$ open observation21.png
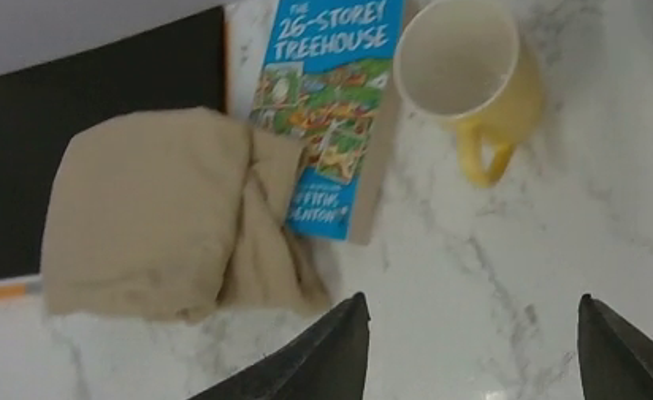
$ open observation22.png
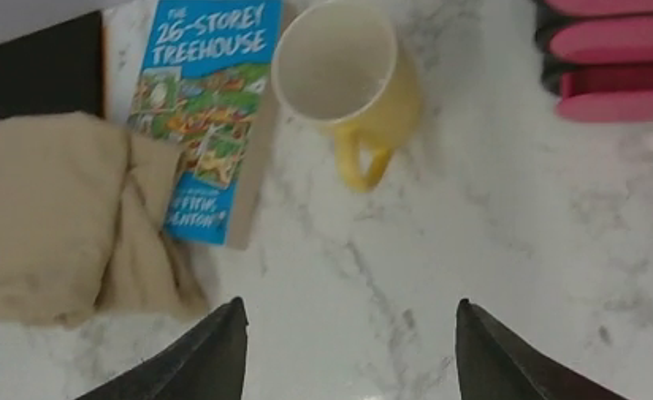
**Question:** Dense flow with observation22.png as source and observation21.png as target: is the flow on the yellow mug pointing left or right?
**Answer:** right

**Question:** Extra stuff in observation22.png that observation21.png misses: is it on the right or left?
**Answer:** right

